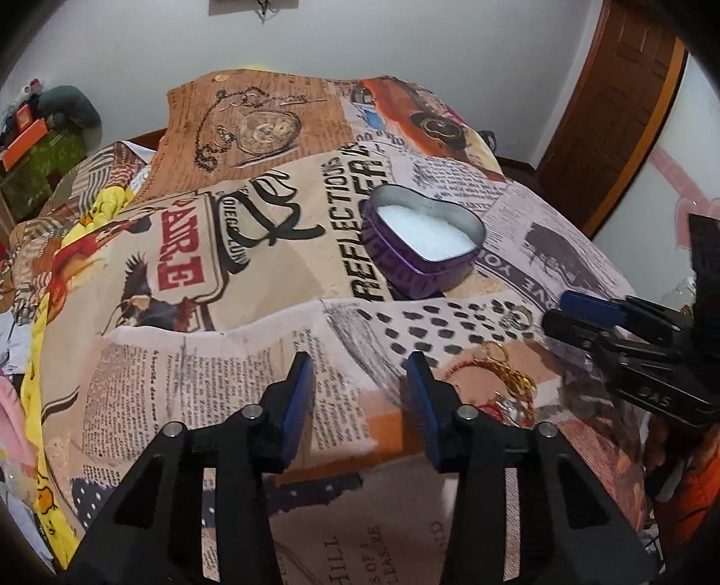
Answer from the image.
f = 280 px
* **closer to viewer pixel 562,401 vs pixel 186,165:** pixel 562,401
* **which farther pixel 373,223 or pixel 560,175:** pixel 560,175
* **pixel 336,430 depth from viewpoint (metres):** 0.119
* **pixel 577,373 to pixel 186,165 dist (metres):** 0.609
